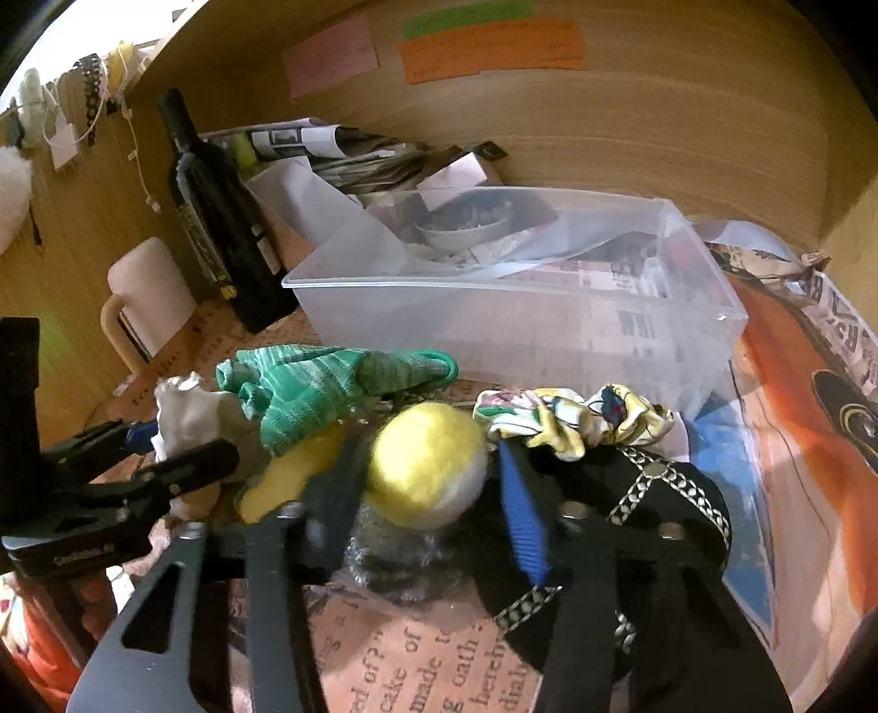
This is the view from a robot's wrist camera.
Which is nearer the left edge of the frame, the dark bottle at pixel (220, 216) or the yellow felt ball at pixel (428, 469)?
a: the yellow felt ball
b: the dark bottle
Answer:
b
Would a hand coming straight in from the left edge of the frame pass the yellow felt ball's horizontal position before reaching the dark bottle at pixel (220, 216)'s?
a: no
b: yes
Answer:
a
Towing the dark bottle at pixel (220, 216) and the yellow felt ball away from the lens together, is the yellow felt ball the trailing one?
a: yes
b: no
Answer:
a
Trimming the image from the top edge downward, which of the dark bottle at pixel (220, 216) or the yellow felt ball stays visible longer?
a: the dark bottle
b: the yellow felt ball
Answer:
b
If a hook dragged the green knit cloth at pixel (297, 387) horizontally until it lined up with the picture's centre, would it move left or right?
a: right
b: left
Answer:
a
